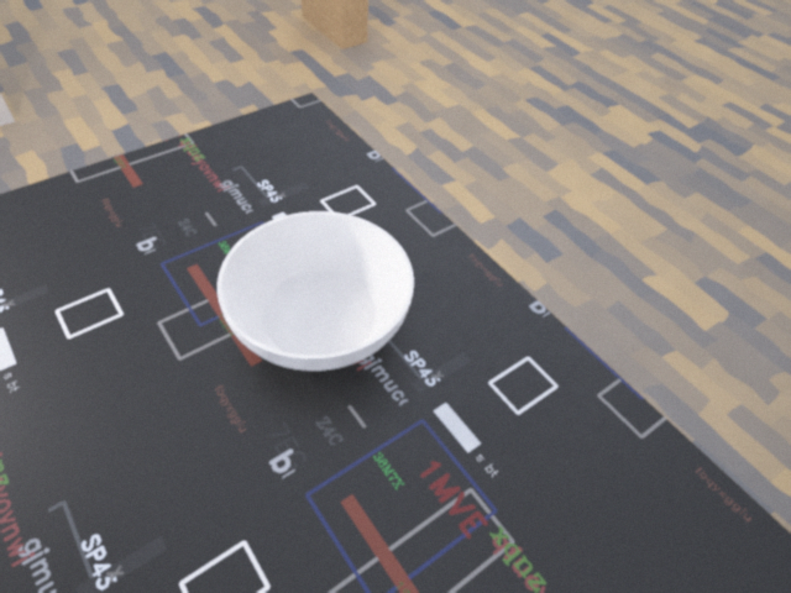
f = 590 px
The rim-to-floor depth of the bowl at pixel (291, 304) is 43 mm.
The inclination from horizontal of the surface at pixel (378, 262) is 56 degrees.
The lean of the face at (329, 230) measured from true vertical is 18 degrees.
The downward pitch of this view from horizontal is 50 degrees.
